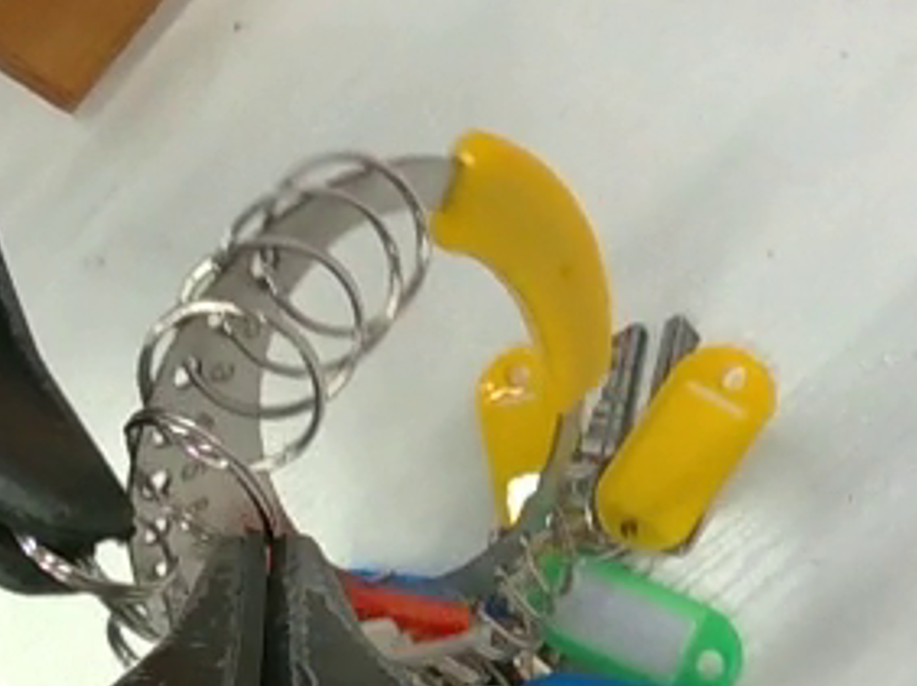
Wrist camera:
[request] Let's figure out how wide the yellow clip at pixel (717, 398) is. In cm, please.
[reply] 2.0 cm
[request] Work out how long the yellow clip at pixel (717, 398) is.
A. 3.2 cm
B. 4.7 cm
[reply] B.
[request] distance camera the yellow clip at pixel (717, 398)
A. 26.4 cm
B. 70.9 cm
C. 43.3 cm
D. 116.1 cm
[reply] A.
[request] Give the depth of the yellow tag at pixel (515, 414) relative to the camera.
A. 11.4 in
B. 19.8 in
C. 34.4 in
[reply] A.
